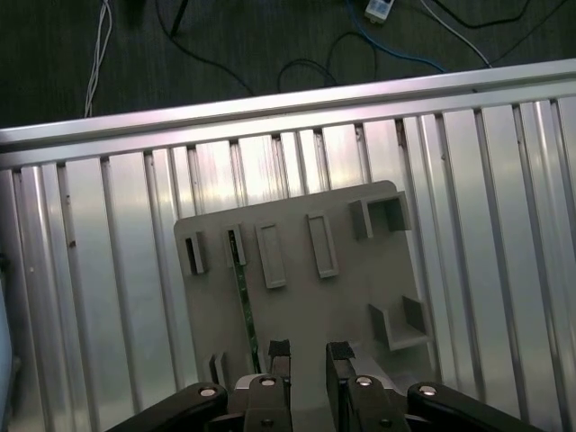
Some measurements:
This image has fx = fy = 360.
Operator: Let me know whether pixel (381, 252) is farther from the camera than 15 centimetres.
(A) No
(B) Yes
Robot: B
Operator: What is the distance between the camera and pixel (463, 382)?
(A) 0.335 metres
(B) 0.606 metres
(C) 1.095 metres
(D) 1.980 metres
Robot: A
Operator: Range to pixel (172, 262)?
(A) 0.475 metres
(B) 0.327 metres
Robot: B
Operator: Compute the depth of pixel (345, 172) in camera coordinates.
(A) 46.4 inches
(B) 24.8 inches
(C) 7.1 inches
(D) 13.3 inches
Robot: D
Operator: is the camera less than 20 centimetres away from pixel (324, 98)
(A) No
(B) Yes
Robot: A
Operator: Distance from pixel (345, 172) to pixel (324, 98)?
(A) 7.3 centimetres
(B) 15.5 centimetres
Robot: A
